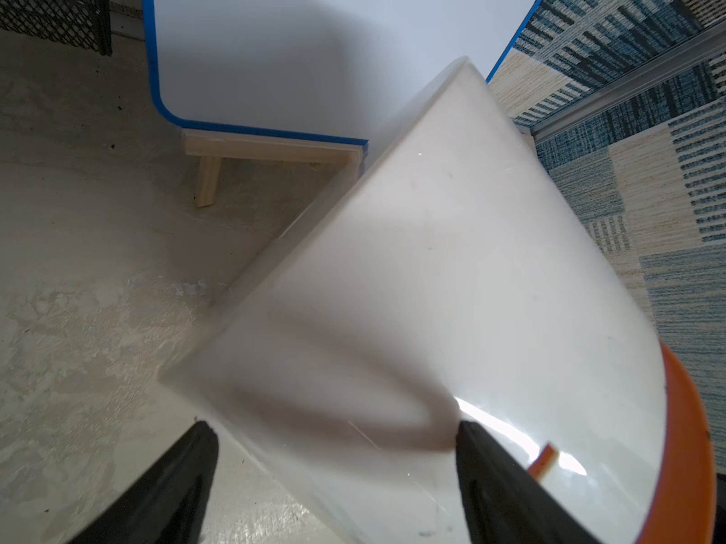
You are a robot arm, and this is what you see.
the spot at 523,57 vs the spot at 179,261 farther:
The spot at 523,57.
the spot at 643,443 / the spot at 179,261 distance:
313mm.
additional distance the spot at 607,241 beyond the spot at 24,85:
425mm.
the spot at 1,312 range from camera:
196mm.
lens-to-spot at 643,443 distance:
125mm.
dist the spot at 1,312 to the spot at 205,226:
149mm.
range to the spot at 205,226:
280mm.
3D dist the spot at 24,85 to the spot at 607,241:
874mm.
